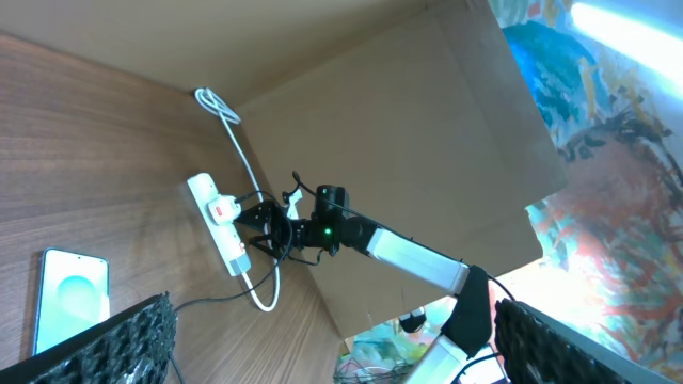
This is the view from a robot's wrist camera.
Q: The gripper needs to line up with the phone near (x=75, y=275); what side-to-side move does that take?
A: That's 27.8 cm left.
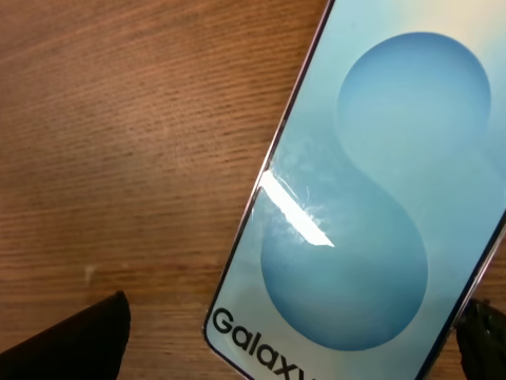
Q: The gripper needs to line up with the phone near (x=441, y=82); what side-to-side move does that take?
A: That's 4.0 cm right.
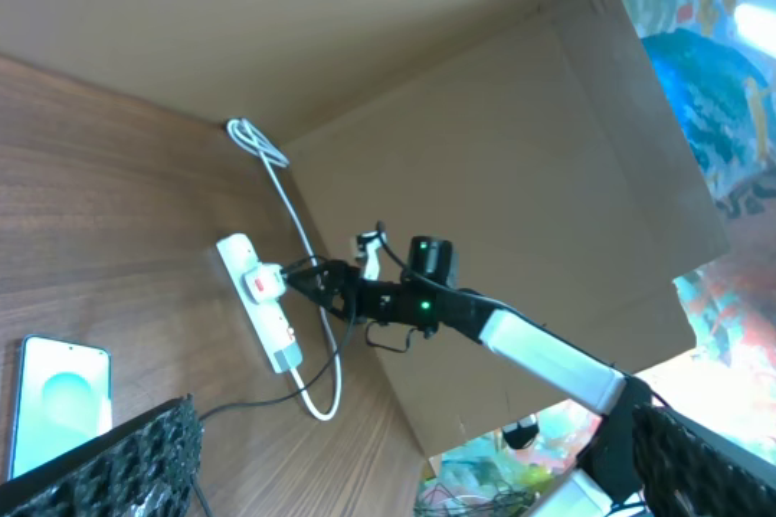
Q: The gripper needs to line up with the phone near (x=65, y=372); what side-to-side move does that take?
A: That's 27.8 cm left.
